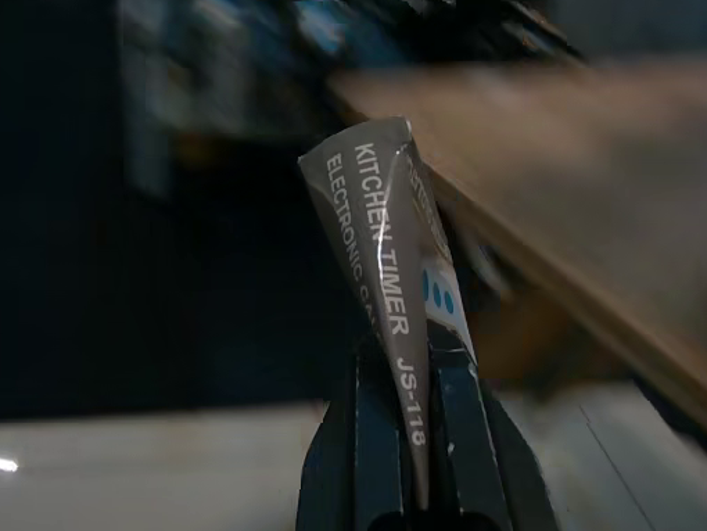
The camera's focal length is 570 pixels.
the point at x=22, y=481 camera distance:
84 centimeters
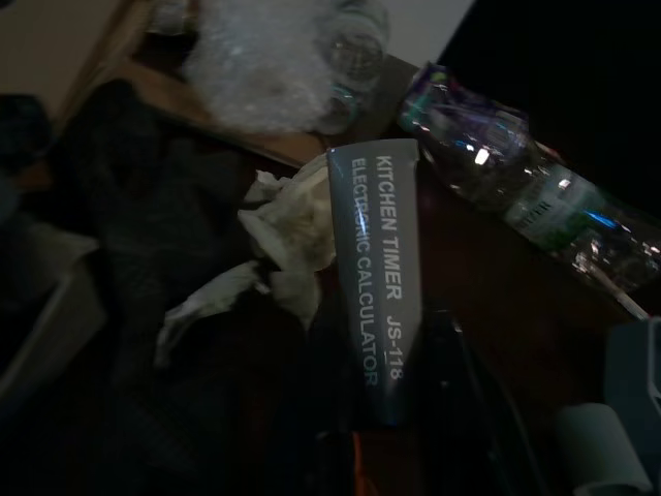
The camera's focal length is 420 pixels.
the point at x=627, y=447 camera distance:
18 centimeters
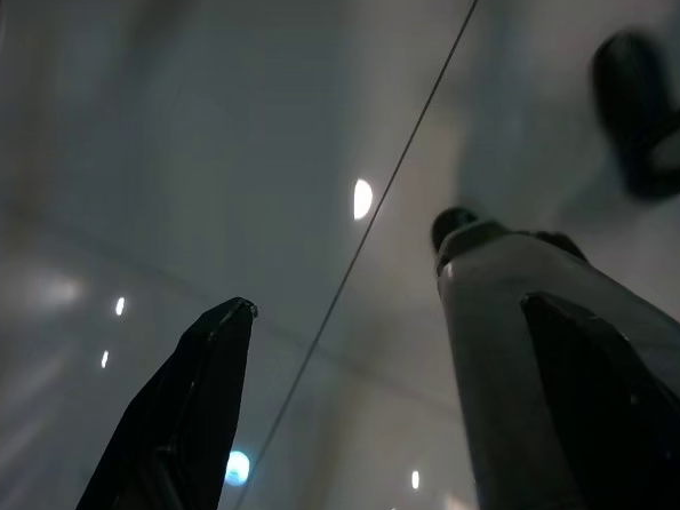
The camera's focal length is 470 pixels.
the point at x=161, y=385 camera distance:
8 centimeters
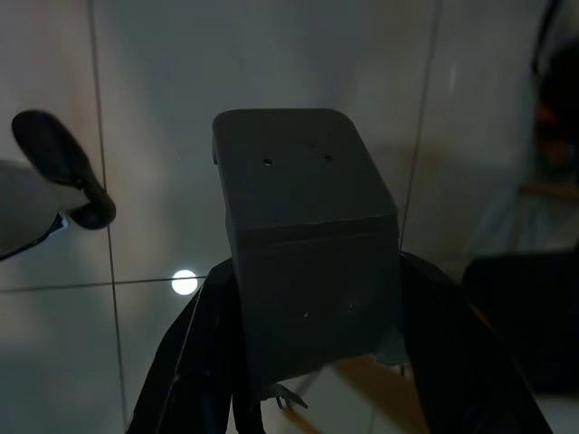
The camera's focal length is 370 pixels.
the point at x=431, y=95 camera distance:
84 centimeters
